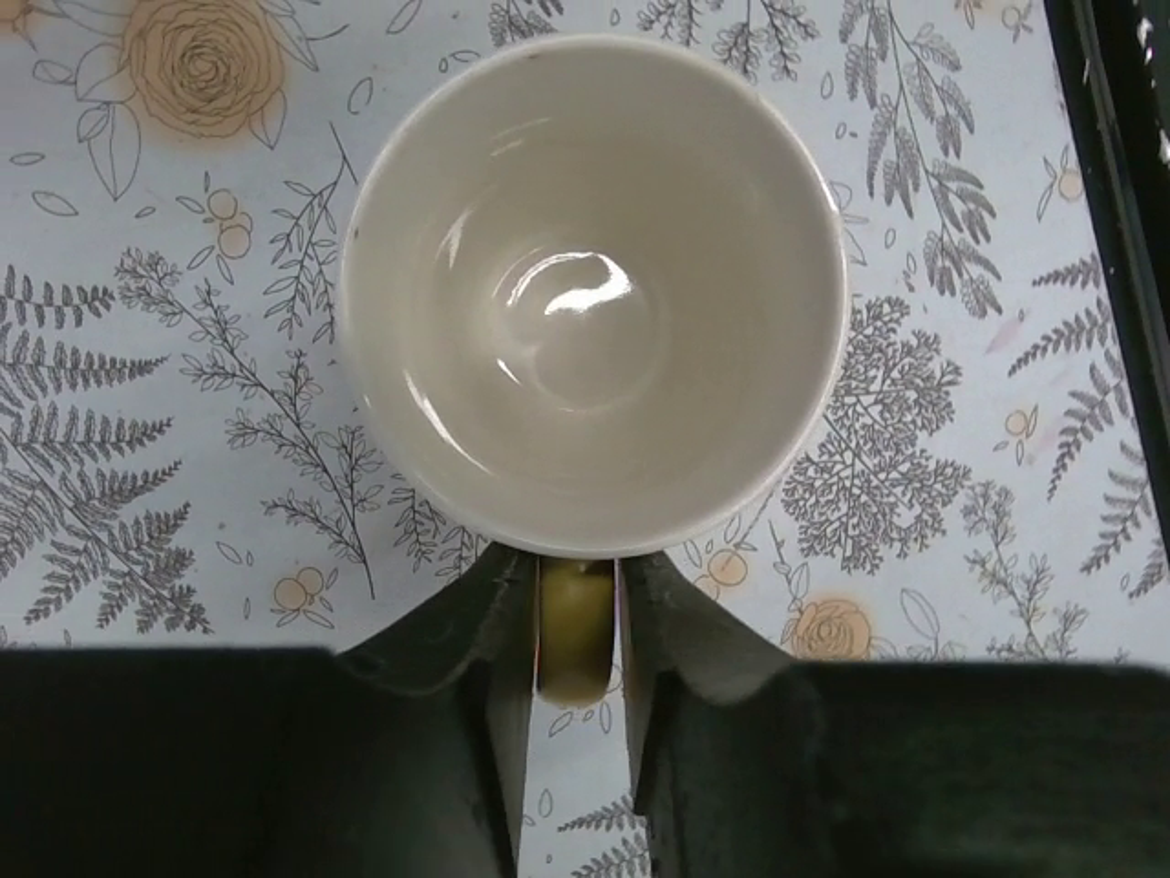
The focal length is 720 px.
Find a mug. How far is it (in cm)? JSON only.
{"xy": [595, 302], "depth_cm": 14.4}
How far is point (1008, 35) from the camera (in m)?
0.21
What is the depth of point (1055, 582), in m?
0.23
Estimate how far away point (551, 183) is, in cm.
12.7
